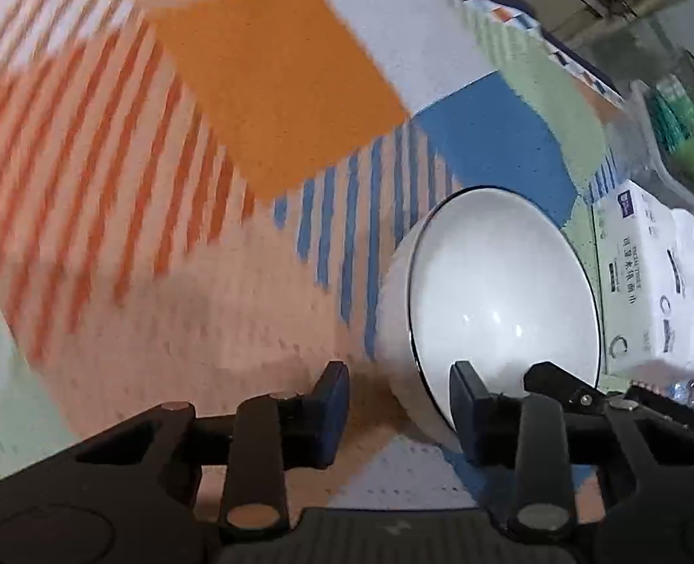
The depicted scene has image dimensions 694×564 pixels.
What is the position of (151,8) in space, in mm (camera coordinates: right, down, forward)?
(-105, -139, 215)

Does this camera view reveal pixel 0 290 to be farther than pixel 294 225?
No

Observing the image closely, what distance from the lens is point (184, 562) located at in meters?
0.05

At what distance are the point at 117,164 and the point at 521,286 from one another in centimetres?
18.8

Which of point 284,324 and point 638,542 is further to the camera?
point 284,324

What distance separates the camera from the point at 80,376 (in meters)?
0.16

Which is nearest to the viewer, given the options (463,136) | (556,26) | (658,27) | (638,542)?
(638,542)

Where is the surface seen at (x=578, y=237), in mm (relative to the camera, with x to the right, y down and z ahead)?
(168, -31, 333)

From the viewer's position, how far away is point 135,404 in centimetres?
16.7

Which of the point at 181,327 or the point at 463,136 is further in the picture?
the point at 463,136

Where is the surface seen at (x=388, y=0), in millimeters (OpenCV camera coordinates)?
(26, -199, 311)

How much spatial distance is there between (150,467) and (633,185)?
0.35 m

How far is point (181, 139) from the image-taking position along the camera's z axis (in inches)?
8.13

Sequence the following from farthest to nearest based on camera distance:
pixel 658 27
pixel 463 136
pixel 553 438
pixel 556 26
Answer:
1. pixel 556 26
2. pixel 658 27
3. pixel 463 136
4. pixel 553 438

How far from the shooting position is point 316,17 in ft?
0.89

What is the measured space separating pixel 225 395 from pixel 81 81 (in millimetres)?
151

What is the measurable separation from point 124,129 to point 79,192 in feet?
0.12

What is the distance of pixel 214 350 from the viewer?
0.619 feet

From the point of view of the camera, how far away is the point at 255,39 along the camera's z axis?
24.3 cm

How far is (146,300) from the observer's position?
18.1 centimetres

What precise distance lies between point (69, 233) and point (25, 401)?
0.07 meters

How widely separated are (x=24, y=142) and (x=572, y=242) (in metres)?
0.34

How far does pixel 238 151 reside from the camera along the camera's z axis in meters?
0.22
